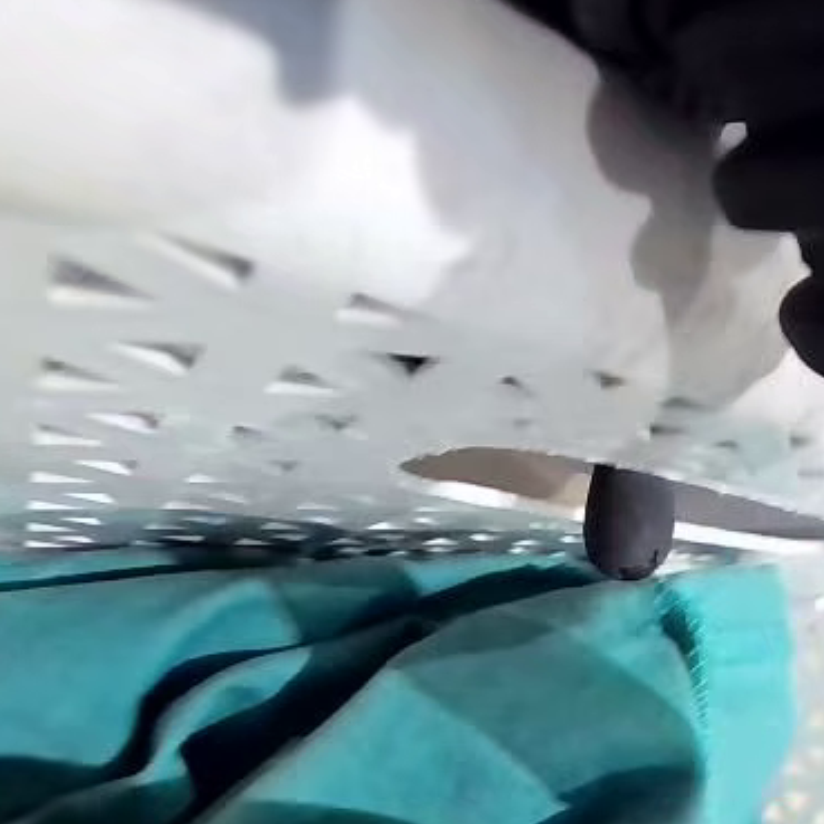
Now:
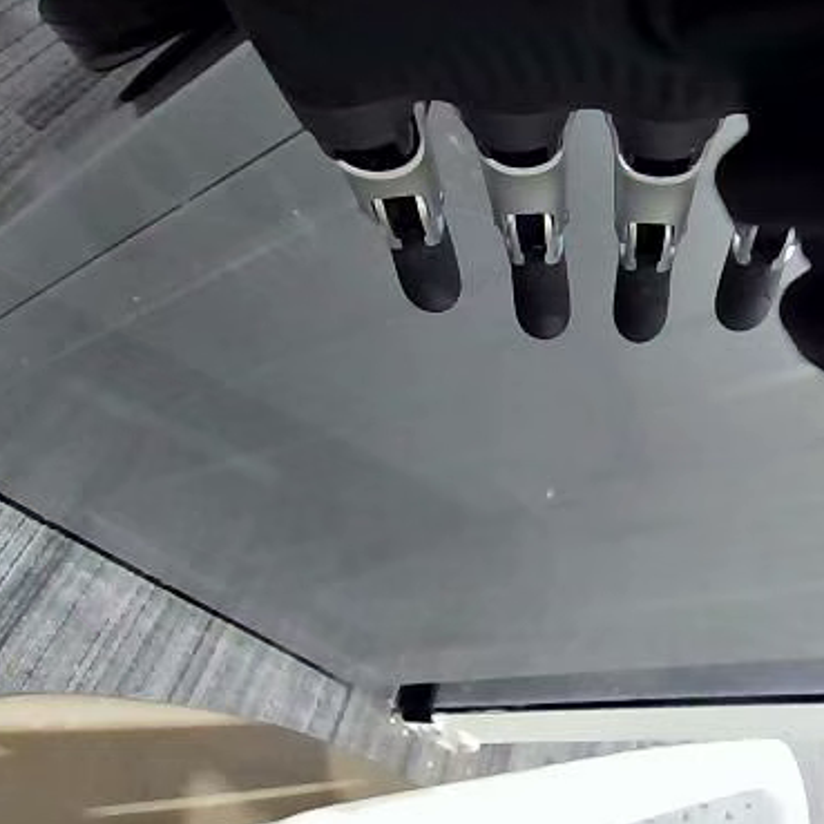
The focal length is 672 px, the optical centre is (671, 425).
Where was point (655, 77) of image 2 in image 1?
on the gripper
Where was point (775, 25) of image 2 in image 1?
on the gripper
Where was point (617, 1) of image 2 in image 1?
on the gripper
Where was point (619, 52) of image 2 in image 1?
on the gripper
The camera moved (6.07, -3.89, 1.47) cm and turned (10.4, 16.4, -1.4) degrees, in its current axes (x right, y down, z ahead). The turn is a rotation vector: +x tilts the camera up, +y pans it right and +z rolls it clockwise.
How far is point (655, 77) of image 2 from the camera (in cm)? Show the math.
Same point in image 1: it moves with the camera, so can't triangulate
Depth ≈ 6.1 cm
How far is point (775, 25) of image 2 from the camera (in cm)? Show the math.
Same point in image 1: it moves with the camera, so can't triangulate
Depth ≈ 5.1 cm
